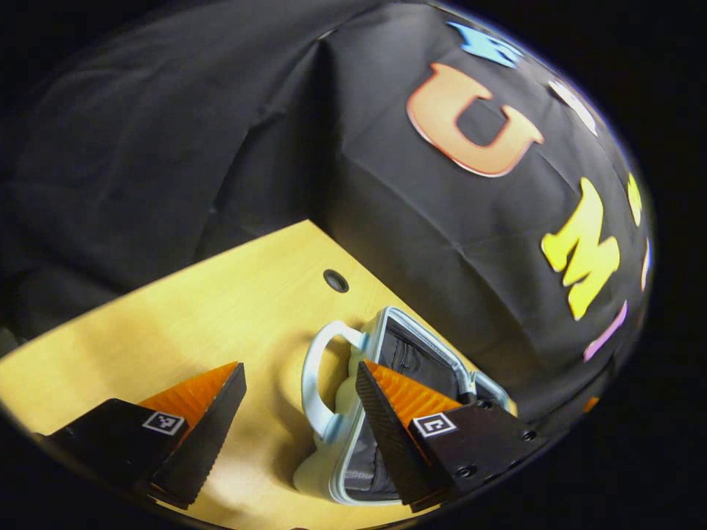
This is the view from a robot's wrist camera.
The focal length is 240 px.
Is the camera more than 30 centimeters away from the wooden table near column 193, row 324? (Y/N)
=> N
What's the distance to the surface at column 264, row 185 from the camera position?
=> 46.2 centimeters
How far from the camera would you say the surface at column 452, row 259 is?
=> 46.6 centimeters
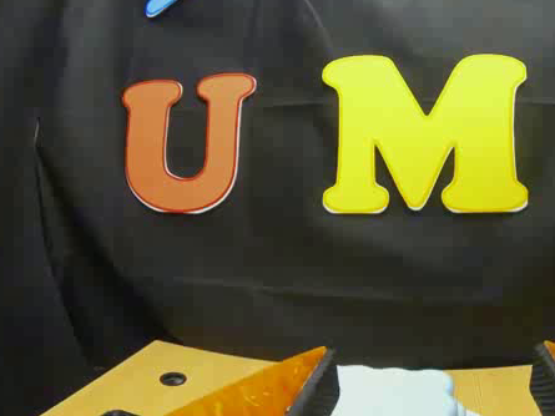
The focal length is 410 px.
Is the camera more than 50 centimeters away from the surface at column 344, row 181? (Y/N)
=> Y
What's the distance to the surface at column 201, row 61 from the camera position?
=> 73.5 centimeters
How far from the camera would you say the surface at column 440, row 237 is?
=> 59.7 centimeters
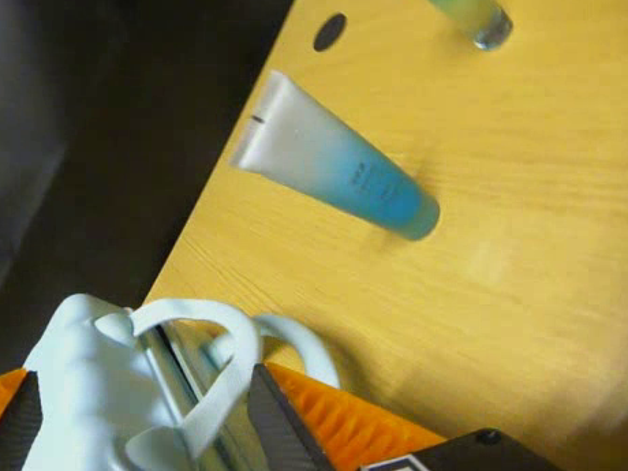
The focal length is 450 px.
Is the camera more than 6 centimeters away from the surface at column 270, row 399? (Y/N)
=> Y
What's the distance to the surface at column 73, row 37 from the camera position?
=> 38.8 centimeters
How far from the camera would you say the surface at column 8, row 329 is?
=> 42.5 centimeters
